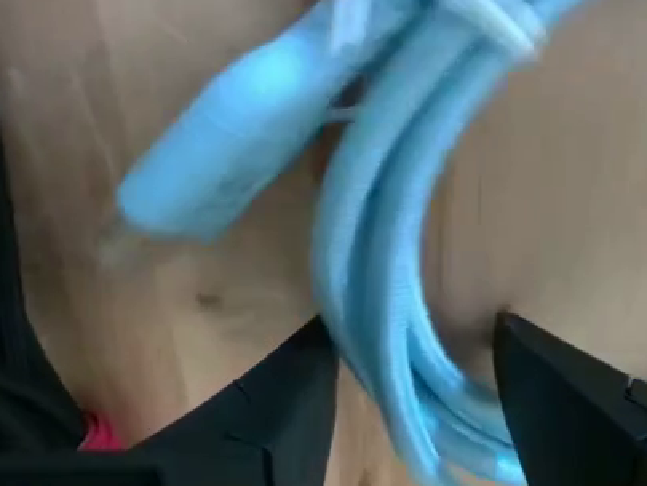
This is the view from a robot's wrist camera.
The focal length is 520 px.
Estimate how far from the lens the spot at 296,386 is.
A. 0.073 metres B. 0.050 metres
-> A
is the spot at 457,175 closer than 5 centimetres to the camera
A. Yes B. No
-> B
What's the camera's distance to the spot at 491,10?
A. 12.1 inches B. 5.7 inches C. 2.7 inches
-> C
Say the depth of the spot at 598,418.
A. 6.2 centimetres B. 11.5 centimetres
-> A
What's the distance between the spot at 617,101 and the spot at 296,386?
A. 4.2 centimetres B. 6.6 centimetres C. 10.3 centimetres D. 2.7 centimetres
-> B
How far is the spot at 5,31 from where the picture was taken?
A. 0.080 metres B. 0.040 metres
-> A
